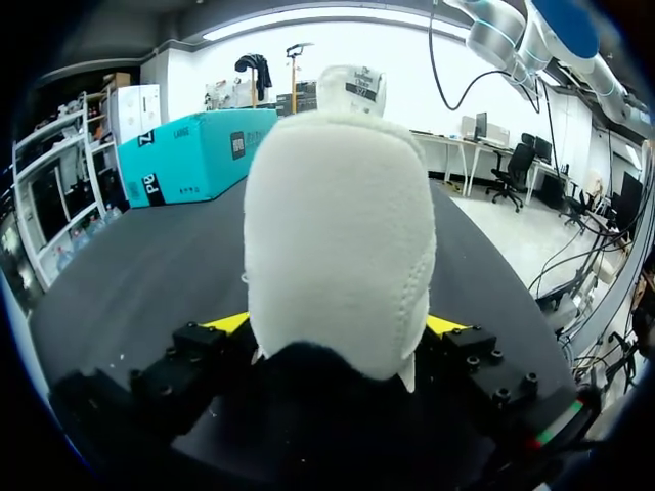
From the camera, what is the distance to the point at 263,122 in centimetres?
49.8

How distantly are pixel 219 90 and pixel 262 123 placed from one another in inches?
128.46

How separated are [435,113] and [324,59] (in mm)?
1719

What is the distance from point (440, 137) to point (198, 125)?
8.917 ft

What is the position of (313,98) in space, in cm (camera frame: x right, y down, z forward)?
(-26.2, -172.9, 225.1)

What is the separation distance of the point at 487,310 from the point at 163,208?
50.9 cm

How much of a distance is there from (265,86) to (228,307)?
2.71 metres

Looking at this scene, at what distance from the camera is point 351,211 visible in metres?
0.05

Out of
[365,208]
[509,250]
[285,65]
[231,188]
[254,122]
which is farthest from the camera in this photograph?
[285,65]

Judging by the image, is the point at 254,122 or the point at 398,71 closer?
the point at 254,122

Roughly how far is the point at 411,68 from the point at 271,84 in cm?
190.7

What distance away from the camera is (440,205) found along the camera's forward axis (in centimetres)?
31.0

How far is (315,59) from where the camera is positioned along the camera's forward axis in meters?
2.14

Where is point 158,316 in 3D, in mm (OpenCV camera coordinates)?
(-145, 64, 123)

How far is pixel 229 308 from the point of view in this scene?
14.2 cm

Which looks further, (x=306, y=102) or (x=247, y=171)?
(x=306, y=102)

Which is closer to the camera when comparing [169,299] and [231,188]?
[169,299]

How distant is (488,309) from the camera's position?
13.4 centimetres

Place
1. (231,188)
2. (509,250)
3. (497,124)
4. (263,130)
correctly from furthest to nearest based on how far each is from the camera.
(497,124)
(509,250)
(263,130)
(231,188)

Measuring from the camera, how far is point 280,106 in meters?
2.32

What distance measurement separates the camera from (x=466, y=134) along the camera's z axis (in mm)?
2533

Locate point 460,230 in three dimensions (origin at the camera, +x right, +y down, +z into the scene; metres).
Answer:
(0.158, -0.010, 0.240)

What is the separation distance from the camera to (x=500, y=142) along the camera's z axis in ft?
8.30
